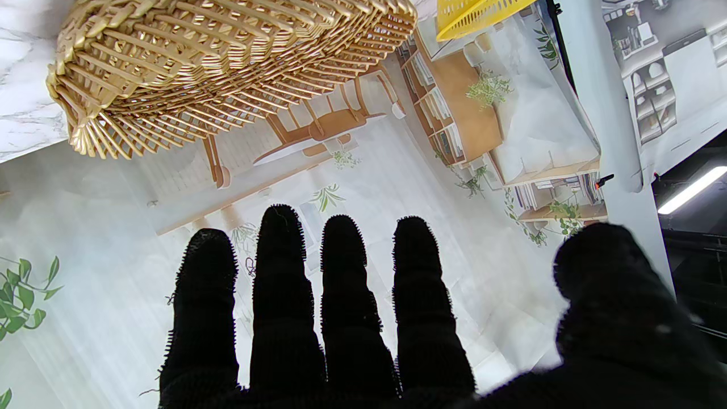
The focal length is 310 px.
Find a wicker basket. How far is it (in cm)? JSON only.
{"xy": [175, 69], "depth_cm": 17.5}
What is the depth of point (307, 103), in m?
0.764
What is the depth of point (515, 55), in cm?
106.0
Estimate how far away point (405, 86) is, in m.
0.974
